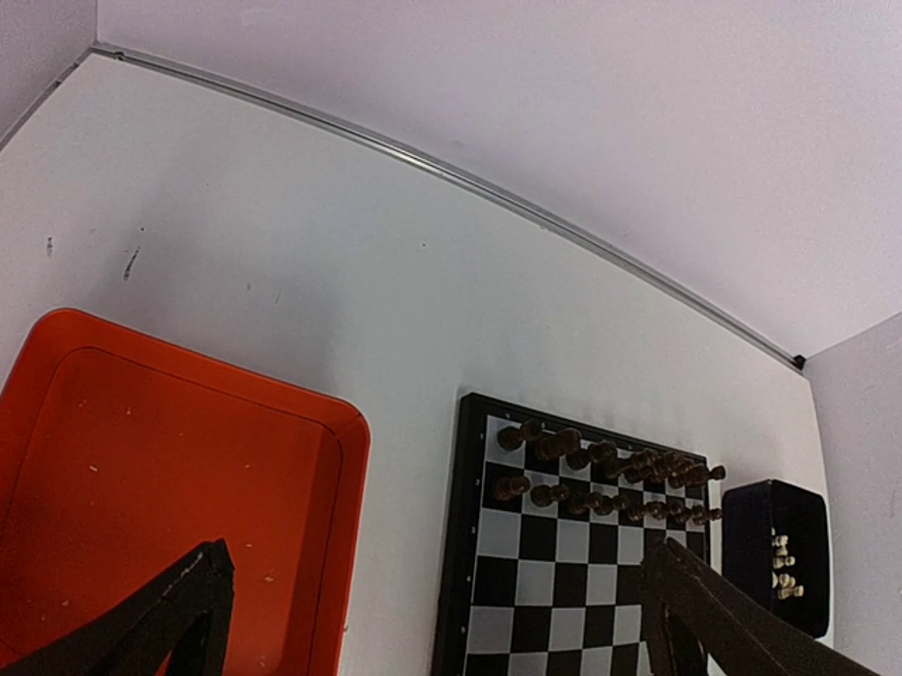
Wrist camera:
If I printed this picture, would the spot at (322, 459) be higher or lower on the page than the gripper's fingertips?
Higher

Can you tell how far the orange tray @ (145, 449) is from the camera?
22.7 centimetres

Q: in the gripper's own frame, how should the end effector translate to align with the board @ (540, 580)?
Right by 6.9 centimetres / down by 18.8 centimetres

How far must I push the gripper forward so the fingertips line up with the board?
12.4 centimetres

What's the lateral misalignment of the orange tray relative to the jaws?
Left by 16.2 centimetres

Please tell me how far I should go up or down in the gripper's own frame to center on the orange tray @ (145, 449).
Down by 7.1 centimetres

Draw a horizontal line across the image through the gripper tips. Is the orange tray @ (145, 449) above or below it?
Above

